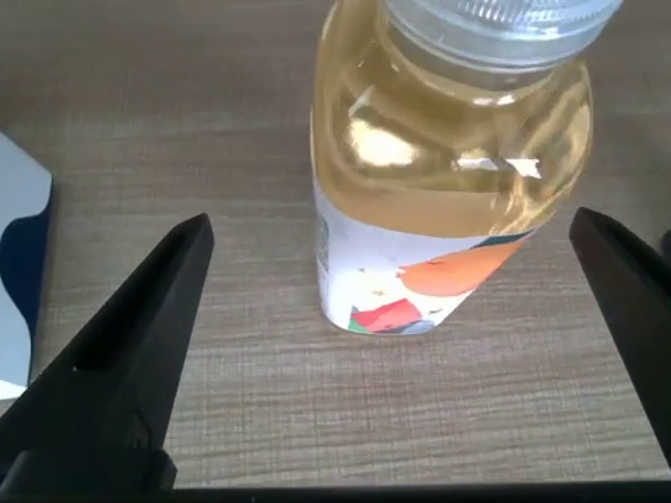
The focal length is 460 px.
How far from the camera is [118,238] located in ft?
0.771

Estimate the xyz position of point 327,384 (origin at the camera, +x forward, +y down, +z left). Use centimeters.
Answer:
(21.6, 6.3, 0.3)

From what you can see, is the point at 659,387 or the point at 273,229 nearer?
the point at 659,387

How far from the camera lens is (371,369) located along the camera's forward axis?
21.9 cm

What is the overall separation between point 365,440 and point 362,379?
0.027m

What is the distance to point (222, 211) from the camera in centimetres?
24.4

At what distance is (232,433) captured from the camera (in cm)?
20.7

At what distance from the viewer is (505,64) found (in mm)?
81

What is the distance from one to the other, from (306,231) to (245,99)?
0.091 meters

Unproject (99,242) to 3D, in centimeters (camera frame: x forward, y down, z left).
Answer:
(23.4, -0.5, 11.9)

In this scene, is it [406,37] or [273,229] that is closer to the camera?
[406,37]

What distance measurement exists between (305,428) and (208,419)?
0.044 m

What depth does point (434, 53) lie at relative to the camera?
8.3 centimetres

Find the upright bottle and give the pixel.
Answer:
(453, 154)

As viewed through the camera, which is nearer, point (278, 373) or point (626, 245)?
point (626, 245)

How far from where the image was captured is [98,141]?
10.02 inches

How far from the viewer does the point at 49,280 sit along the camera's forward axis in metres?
0.226
